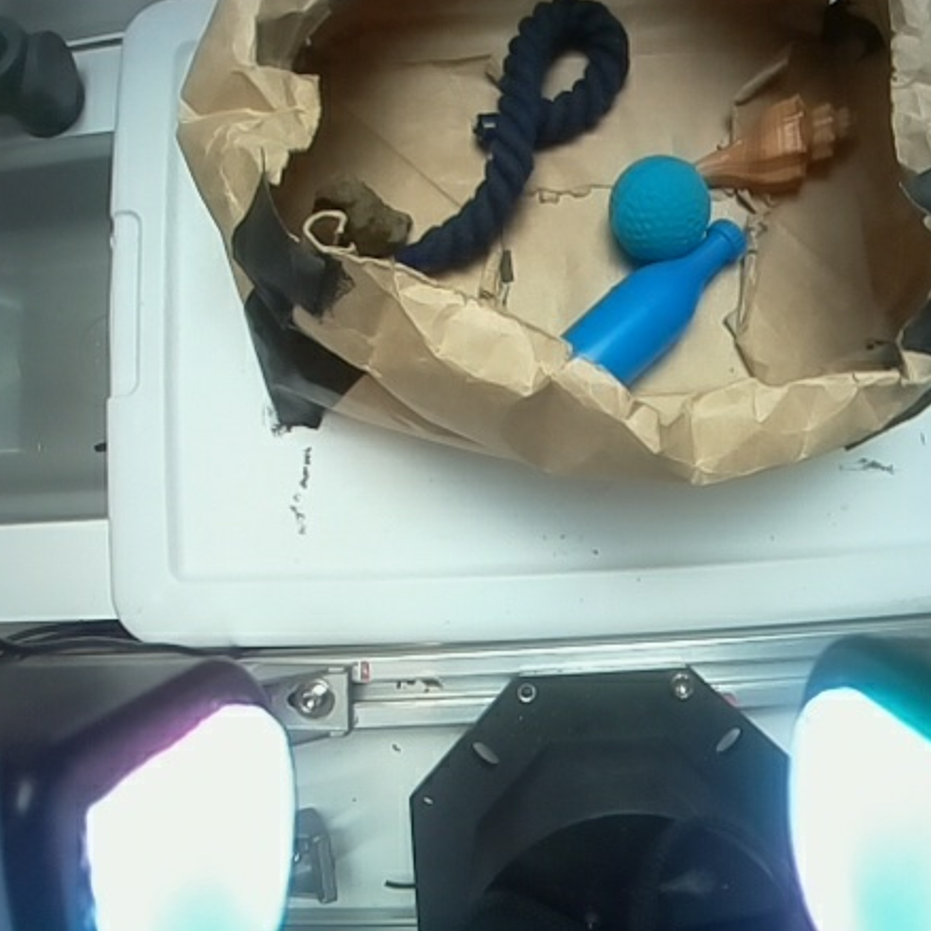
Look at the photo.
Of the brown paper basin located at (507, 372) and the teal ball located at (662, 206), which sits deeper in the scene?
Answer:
the teal ball
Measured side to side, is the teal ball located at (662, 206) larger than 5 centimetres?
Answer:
no
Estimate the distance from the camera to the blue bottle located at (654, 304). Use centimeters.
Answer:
27.8 centimetres
